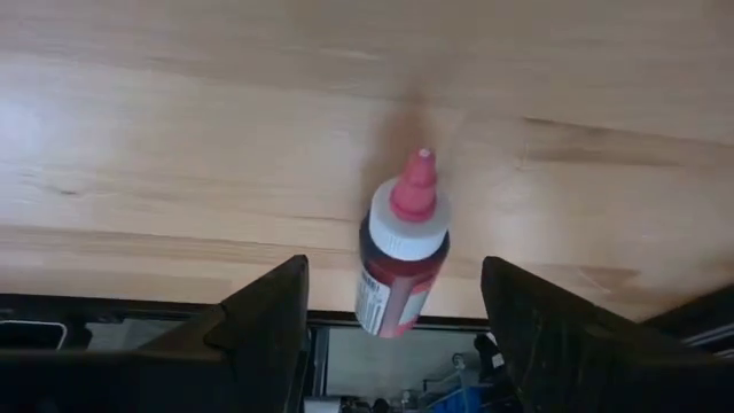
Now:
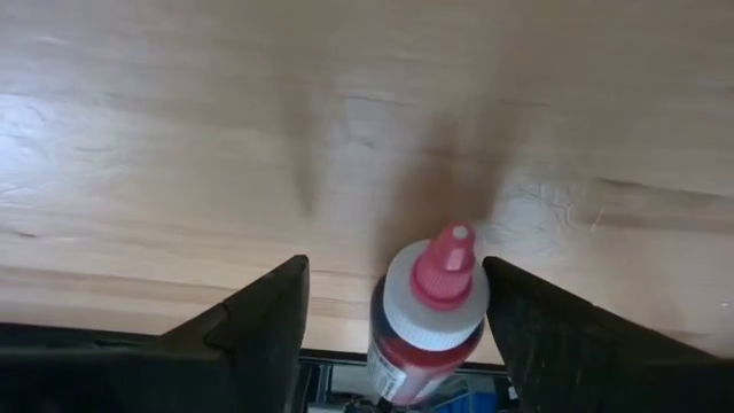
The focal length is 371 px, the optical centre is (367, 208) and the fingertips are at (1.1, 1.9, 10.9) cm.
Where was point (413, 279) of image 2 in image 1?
[392, 200]
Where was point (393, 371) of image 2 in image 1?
[379, 289]
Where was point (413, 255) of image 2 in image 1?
[391, 184]
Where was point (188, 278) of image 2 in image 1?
[205, 233]
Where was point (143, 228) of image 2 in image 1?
[168, 181]
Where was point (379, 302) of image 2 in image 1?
[366, 229]
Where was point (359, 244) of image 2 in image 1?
[345, 187]
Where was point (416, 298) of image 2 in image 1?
[396, 214]
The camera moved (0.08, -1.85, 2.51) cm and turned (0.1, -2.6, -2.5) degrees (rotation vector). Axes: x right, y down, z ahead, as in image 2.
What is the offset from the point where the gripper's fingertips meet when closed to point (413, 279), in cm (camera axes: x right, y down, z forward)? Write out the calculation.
In image 1: (392, 200)
Lens distortion: small
Corrected for the turn = (392, 200) rotated by (-0.1, 2.6, 2.5) degrees = (409, 202)
Parallax in y = 202 − 279 = -77 px
Pixels from centre = 202 − 208 = -6 px
Depth = (focal length × move down − pixels from centre × move ahead) / parallax = (371 × (-1.85) − (-6) × 2.51) / (-77) = (-686.35 − (-15.06)) / (-77) = -671.29 / (-77) = 8.7 cm
Right of the camera = (x − centre x) × depth / focal length = (413 − 367) × 8.7 / 371 = 1.1 cm
Down from the camera = (y − centre y) × depth / focal length = (279 − 208) × 8.7 / 371 = 1.7 cm
Offset = (right, down, depth) − fingertips = (1.1, 1.7, 8.7) − (1.1, 1.9, 10.9) = (0.0, -0.2, -2.2) cm
Would closing now pinch that exact spot? yes
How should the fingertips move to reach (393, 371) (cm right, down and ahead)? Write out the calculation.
In image 1: (379, 289)
Lens distortion: small
Corrected for the turn = (379, 289) rotated by (-0.1, 2.6, 2.5) degrees = (392, 291)
Parallax in y = 291 − 371 = -80 px
Pixels from centre = 291 − 208 = 83 px
Depth = (focal length × move down − pixels from centre × move ahead) / parallax = (371 × (-1.85) − 83 × 2.51) / (-80) = (-686.35 − 208.33) / (-80) = -894.68 / (-80) = 11.2 cm
Right of the camera = (x − centre x) × depth / focal length = (393 − 367) × 11.2 / 371 = 0.8 cm
Down from the camera = (y − centre y) × depth / focal length = (371 − 208) × 11.2 / 371 = 4.9 cm
Offset = (right, down, depth) − fingertips = (0.8, 4.9, 11.2) − (1.1, 1.9, 10.9) = (-0.3, 3.0, 0.3) cm
Would closing now pinch that exact spot? no
